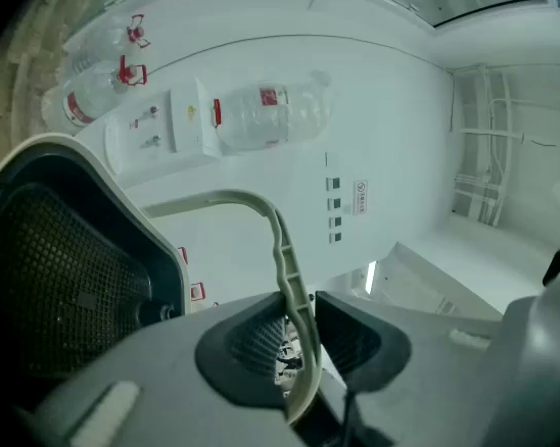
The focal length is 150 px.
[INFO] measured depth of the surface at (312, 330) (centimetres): 9.6
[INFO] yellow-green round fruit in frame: nope
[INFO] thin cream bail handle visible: yep
